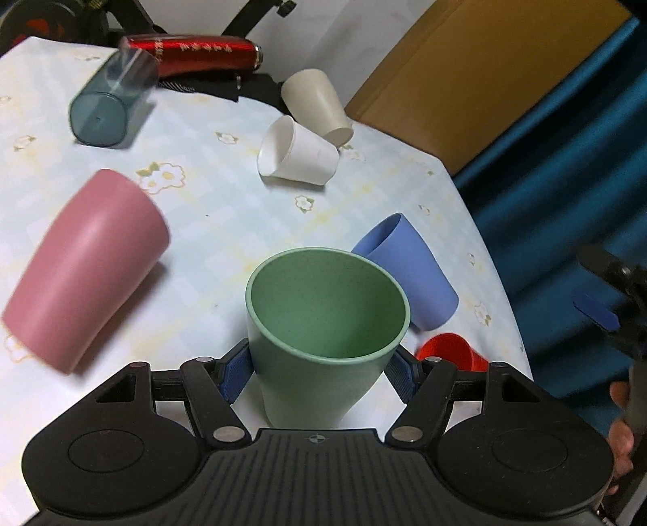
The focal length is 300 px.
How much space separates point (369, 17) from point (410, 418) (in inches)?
34.38

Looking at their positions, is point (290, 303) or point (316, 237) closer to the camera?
point (290, 303)

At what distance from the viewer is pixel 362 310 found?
0.486 ft

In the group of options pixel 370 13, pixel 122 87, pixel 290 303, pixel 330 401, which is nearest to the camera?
pixel 330 401

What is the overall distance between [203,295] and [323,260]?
0.104 metres

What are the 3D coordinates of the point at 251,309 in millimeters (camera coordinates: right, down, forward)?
(-25, 14, 107)

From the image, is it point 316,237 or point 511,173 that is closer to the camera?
point 316,237

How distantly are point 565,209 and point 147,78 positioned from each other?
75.5 centimetres

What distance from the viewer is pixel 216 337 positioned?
0.193m

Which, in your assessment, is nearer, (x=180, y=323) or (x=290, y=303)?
(x=290, y=303)

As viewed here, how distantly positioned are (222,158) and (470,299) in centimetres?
37.1

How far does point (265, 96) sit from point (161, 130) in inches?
7.25

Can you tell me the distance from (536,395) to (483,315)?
1.228 ft

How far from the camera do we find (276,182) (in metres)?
0.304

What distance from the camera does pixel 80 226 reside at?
0.114m

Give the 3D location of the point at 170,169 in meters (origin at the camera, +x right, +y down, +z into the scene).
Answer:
(-0.134, -0.092, 0.239)

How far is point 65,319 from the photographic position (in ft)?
0.345

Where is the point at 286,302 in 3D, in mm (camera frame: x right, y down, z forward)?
(-17, 15, 151)

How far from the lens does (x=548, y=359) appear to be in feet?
1.504

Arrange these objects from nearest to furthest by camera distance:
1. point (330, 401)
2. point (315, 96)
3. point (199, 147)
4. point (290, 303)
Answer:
1. point (330, 401)
2. point (290, 303)
3. point (199, 147)
4. point (315, 96)

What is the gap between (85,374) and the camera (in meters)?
0.133

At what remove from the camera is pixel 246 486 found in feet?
0.143

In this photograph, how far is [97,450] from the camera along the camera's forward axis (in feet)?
0.142
